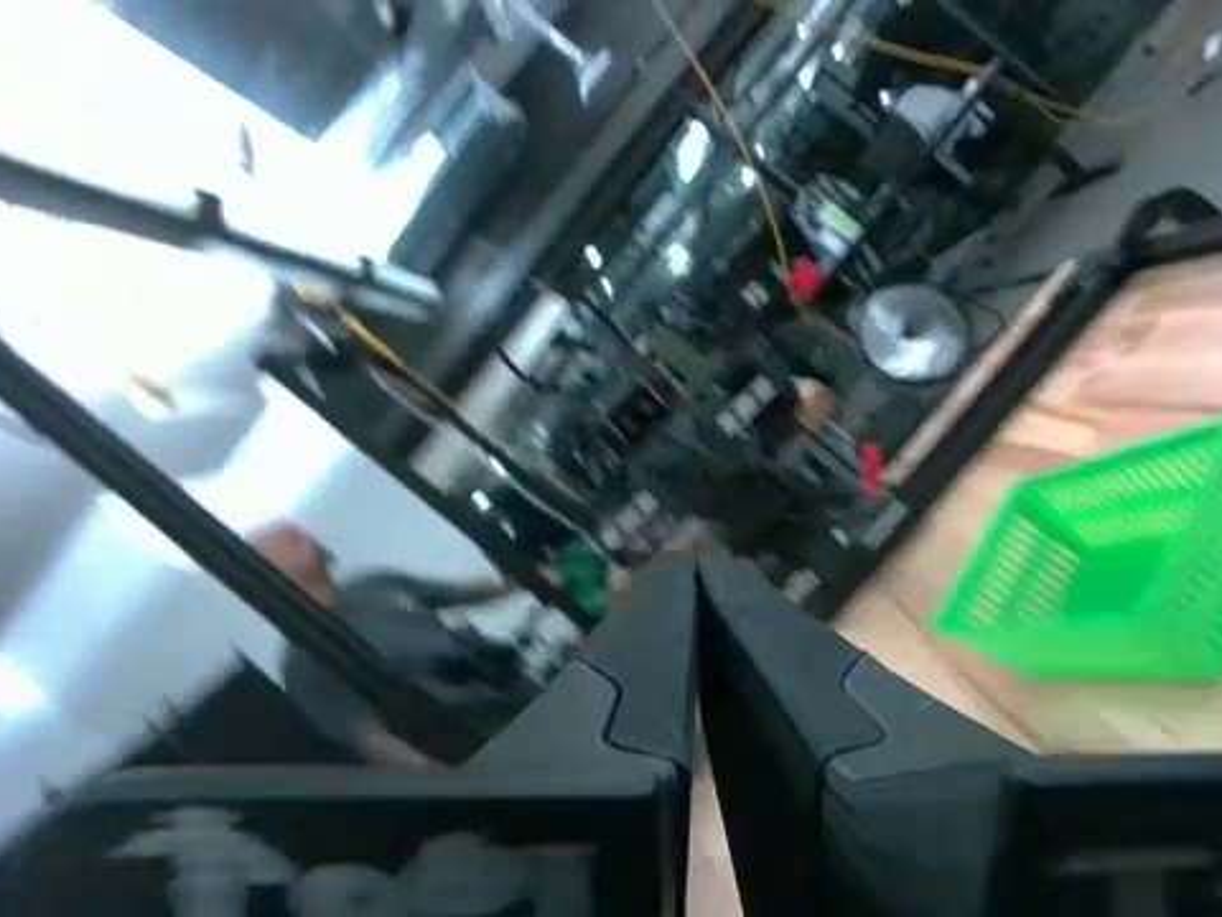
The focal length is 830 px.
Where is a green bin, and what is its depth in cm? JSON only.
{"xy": [1126, 559], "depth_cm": 45.2}
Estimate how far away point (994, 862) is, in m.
0.038
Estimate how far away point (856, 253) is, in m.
4.303
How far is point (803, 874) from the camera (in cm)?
6.6
